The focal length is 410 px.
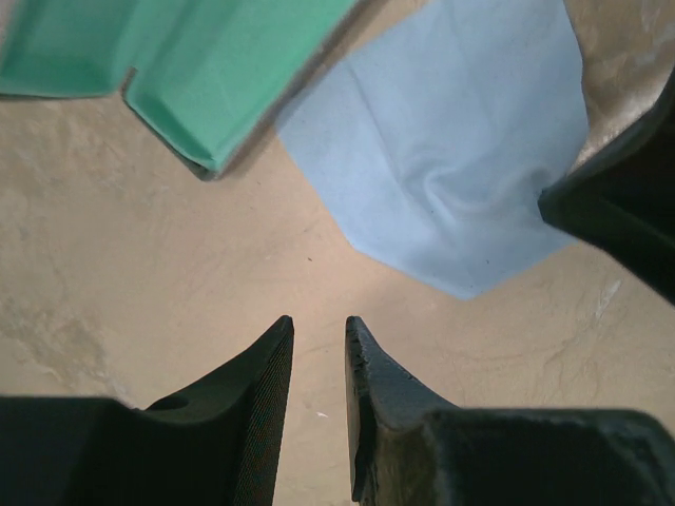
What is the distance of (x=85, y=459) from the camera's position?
3.2 cm

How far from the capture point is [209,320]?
0.915ft

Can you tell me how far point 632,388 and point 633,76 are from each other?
16.6 centimetres

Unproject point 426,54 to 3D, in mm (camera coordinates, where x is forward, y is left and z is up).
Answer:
(184, -38, 91)

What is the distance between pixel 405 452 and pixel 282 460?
314 mm

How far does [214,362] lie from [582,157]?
0.849 feet

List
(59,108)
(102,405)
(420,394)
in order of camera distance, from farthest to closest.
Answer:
(59,108) > (420,394) > (102,405)

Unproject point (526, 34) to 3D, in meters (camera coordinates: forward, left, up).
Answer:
(0.172, -0.078, 0.094)

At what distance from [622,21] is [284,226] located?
7.11 inches

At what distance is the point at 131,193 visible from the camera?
25.1 cm

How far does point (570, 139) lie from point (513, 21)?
0.057 m

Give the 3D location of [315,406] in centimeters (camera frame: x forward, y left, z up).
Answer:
(28.9, 1.9, -10.6)

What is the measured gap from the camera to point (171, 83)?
21.4cm

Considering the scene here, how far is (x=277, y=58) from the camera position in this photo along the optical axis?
19.6 centimetres

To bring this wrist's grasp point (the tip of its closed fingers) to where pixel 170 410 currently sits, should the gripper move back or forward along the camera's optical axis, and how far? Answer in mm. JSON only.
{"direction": "back", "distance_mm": 81}

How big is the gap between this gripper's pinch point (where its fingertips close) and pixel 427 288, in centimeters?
10.0

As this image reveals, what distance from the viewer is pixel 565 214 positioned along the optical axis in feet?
0.461

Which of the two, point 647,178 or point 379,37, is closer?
point 647,178

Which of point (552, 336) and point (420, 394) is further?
point (552, 336)

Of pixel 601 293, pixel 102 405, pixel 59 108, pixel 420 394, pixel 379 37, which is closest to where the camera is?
pixel 102 405

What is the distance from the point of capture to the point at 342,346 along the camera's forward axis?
262mm

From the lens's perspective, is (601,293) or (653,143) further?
(601,293)

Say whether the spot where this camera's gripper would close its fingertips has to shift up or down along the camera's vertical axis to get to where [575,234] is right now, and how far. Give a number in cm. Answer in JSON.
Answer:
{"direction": "up", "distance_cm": 3.3}

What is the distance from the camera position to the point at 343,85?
19.7 cm

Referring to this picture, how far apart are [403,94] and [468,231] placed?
76mm

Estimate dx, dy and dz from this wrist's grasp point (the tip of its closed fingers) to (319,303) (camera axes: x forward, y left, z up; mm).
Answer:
(104, 6, -4)

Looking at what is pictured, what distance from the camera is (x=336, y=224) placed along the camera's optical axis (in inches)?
8.97
